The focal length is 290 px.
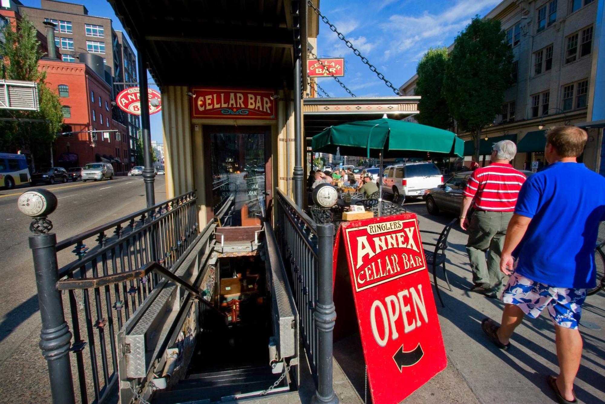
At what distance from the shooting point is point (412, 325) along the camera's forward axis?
2357 millimetres

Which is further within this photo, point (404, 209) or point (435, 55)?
point (435, 55)

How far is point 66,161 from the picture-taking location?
121 ft

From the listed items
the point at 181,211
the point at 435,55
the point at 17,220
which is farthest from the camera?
the point at 435,55

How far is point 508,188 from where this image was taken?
362cm

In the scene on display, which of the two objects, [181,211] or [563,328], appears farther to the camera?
[181,211]

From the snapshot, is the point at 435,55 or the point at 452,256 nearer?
the point at 452,256

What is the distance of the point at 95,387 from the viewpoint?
195 centimetres

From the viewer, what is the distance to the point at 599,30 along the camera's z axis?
14352mm

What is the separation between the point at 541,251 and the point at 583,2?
24433 mm

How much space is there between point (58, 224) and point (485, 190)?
1081cm

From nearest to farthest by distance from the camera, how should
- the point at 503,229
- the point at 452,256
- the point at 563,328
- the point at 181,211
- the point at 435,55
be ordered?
the point at 563,328 → the point at 503,229 → the point at 181,211 → the point at 452,256 → the point at 435,55

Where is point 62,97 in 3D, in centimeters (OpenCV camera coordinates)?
(-3054, -1332, 3738)

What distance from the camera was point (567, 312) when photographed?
2.04 metres

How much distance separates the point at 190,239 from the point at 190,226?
0.25 metres

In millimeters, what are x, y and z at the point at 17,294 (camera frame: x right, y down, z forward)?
(-4010, 1299, 4137)

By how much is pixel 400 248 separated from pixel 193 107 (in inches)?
183

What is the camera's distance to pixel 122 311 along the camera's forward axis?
3609 millimetres

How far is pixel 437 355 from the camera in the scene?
2424mm

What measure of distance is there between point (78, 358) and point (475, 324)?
3484mm

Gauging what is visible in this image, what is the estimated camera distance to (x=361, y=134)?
451cm

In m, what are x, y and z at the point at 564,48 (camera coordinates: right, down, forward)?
(16.81, -9.81, 18.86)

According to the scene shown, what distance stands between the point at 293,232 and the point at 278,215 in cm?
219
